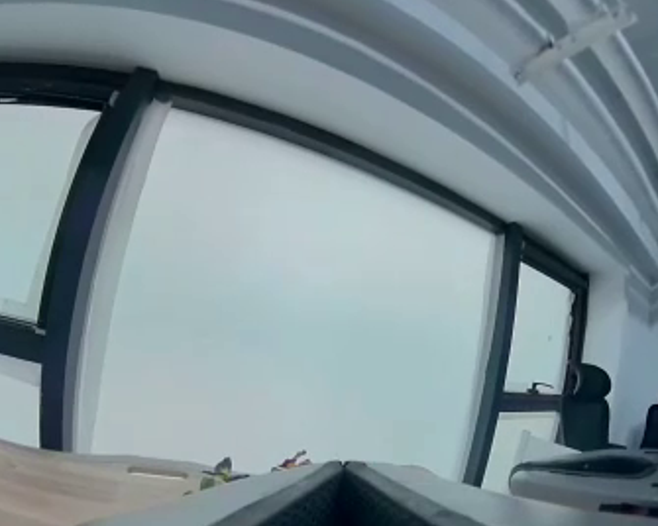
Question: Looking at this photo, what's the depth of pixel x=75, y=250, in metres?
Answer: About 0.677 meters.

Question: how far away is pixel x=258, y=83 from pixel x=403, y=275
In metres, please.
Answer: Looks like 0.843 meters.

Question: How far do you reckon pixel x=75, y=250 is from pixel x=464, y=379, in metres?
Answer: Around 1.520 meters, point to point.

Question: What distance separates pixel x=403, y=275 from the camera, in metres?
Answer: 1.149 meters, roughly.

